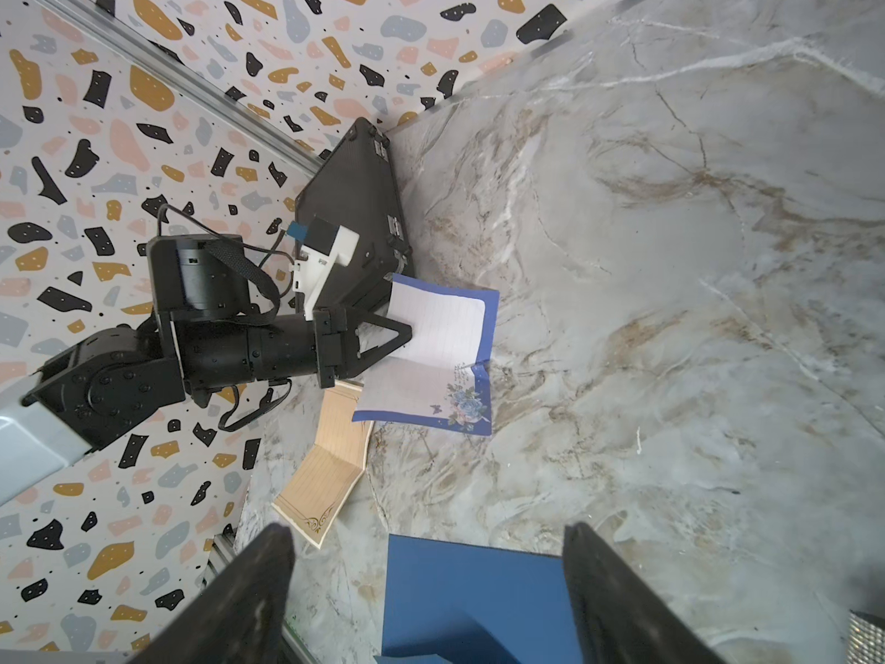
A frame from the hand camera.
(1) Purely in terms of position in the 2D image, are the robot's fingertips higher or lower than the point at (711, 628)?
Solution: In the 2D image, the robot's fingertips appear higher than the point at (711, 628).
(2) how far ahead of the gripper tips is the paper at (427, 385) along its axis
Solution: Close to 255 mm.
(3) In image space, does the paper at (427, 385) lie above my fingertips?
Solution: Yes.
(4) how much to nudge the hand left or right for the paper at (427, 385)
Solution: Probably 4 mm to the left.
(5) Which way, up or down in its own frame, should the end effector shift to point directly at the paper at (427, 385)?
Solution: Move down.
